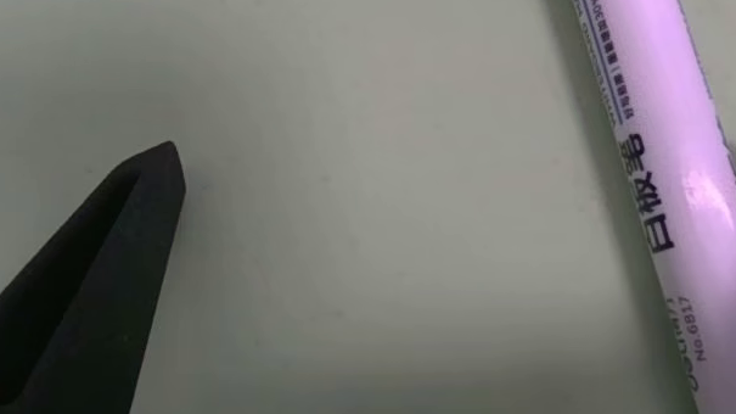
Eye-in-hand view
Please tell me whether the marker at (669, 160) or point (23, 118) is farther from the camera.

Point (23, 118) lies farther out.

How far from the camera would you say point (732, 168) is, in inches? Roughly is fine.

Estimated at 5 in.

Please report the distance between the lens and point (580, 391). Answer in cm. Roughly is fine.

It's 12 cm away.

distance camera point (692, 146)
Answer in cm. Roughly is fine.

Its depth is about 12 cm.

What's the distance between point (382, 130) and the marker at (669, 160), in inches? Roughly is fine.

My estimate is 2 in.

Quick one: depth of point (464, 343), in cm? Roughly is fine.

About 13 cm from the camera.

